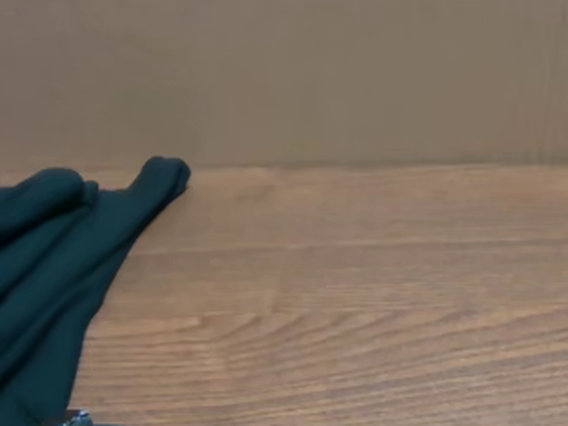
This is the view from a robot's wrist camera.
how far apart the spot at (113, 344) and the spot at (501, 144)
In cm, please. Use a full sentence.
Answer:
Taking depth into account, the spot at (113, 344) and the spot at (501, 144) are 43.1 centimeters apart.
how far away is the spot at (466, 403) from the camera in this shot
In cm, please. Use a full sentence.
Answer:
The spot at (466, 403) sits 31.6 centimeters from the camera.
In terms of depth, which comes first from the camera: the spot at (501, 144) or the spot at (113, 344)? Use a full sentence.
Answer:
Comparing the spot at (501, 144) with the spot at (113, 344), the nearer to the camera is the spot at (113, 344).
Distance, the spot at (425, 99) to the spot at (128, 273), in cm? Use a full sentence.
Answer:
The vector from the spot at (425, 99) to the spot at (128, 273) has a length of 32.8 centimeters.
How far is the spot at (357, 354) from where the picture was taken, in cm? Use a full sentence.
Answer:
The range from the camera to the spot at (357, 354) is 36.3 centimeters.
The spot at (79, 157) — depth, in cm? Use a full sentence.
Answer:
The distance from the camera to the spot at (79, 157) is 64.2 centimeters.
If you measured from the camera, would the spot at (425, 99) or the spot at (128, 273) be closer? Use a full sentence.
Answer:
Of the spot at (425, 99) and the spot at (128, 273), nearest the camera position is the spot at (128, 273).
